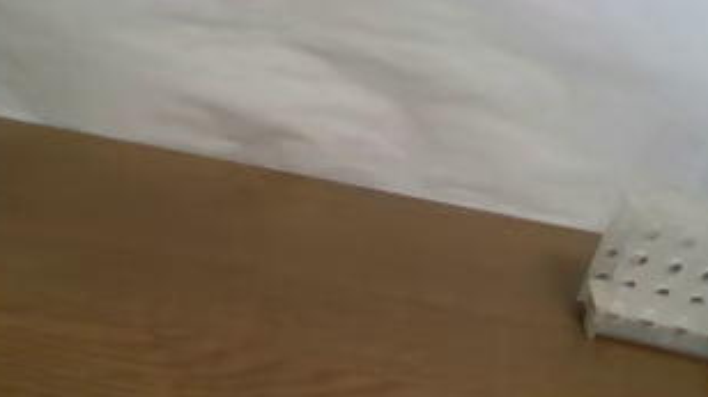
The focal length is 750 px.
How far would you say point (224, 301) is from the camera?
17.66 inches

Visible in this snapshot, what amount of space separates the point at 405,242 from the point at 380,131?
10.9 centimetres

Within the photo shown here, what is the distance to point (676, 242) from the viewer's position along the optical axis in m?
0.47

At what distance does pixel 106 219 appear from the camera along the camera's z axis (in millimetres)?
511

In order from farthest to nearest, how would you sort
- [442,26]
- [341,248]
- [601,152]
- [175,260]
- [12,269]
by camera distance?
[601,152] > [442,26] > [341,248] > [175,260] > [12,269]

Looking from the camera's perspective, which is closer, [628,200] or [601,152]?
[628,200]

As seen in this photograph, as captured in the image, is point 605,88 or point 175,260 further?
point 605,88

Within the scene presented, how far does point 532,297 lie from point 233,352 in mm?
232

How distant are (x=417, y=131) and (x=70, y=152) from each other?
285mm

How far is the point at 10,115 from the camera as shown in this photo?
24.66 inches

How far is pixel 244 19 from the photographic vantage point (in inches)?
23.33

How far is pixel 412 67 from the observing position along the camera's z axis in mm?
611

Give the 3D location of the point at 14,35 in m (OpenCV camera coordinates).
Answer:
(-0.276, -0.133, 0.596)

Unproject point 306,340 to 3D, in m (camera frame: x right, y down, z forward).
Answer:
(-0.028, 0.084, 0.432)

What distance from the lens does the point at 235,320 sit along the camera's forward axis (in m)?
0.43

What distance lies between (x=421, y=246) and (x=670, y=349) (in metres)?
0.18

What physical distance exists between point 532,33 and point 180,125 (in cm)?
29.2

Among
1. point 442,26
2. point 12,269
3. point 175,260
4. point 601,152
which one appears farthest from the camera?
point 601,152

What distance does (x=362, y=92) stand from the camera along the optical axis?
0.62 m

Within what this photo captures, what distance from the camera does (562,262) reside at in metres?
0.60

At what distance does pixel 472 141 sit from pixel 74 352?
0.38m

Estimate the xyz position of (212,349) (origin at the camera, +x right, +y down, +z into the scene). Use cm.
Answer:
(-7.9, 8.4, 40.3)

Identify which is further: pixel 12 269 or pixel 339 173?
pixel 339 173
